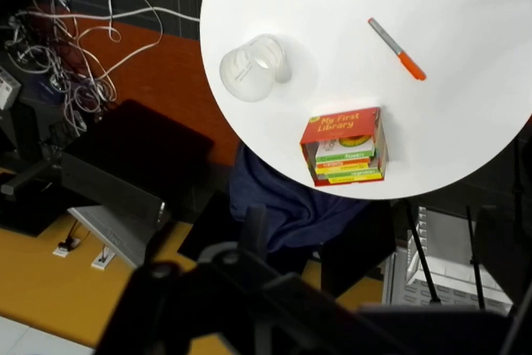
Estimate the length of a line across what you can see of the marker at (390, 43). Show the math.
Physical size ≈ 13.9 cm
Opposite edges: (368, 19), (423, 80)
Size in the image = √((423 − 368)² + (80 − 19)²) = 82 px
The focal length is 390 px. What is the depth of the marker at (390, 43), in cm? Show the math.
Distance from the camera = focal length × physical size ÷ size in the image = 390 × 13.9 ÷ 82 = 66.1 cm
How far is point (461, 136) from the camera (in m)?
0.721
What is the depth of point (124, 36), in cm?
165.2
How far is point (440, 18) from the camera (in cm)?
60.4
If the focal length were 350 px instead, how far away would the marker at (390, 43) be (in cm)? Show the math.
Distance from the camera = focal length × physical size ÷ size in the image = 350 × 13.9 ÷ 82 = 59.3 cm
